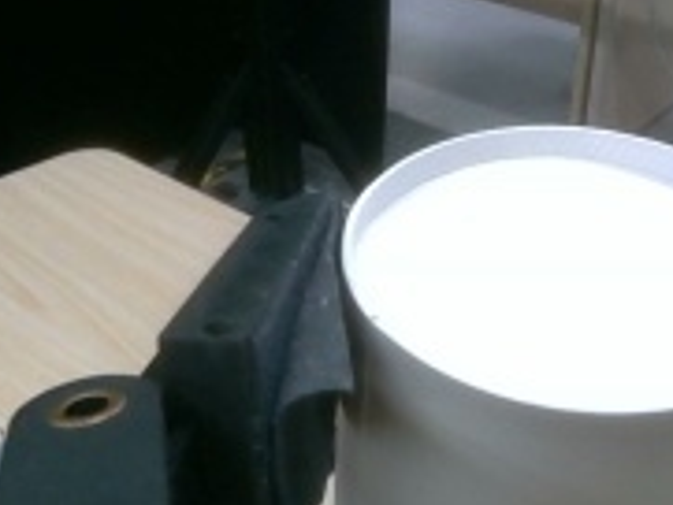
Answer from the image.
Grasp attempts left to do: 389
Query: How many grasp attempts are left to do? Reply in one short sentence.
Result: There are 389 grasp attempts left to do.
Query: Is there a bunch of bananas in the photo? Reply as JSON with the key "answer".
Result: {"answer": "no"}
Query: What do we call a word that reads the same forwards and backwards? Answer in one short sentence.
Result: It is called a palindrome.
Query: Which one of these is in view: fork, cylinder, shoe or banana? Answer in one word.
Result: Cylinder
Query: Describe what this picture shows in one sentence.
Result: A white round object with a bright top and a raised rim stands beside dark gripper parts, with a light wood-grain surface to the left and a dark area behind.
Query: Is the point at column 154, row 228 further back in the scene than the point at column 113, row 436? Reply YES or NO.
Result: YES
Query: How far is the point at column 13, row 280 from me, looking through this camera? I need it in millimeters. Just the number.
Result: 411
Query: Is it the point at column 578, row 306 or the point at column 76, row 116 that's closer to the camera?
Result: point at column 578, row 306
